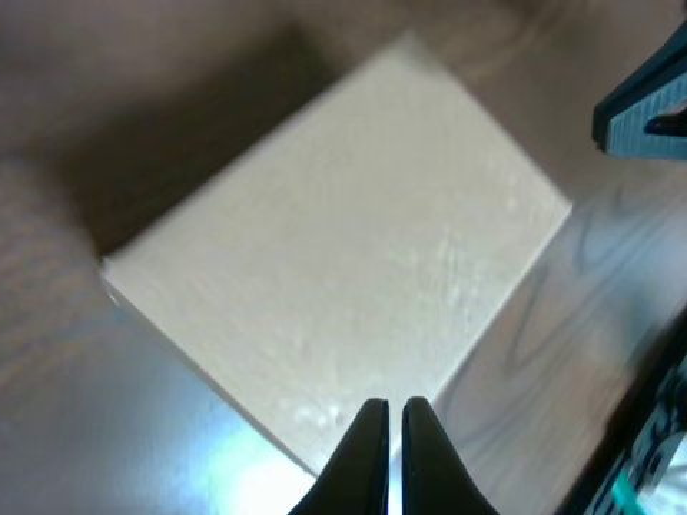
- which is nearer, the spot at x=162, y=318 or the spot at x=673, y=339
- The spot at x=162, y=318 is the nearer one.
- How far is the spot at x=60, y=83 from me, looking through this camera in cm?
- Close to 26.8 cm.
- Camera-to-spot at x=281, y=354 range in cm?
- The camera is 20.7 cm from the spot at x=281, y=354.
- For my depth test, please say which of the spot at x=505, y=22 and the spot at x=3, y=251 is the farther object.
- I think the spot at x=505, y=22.
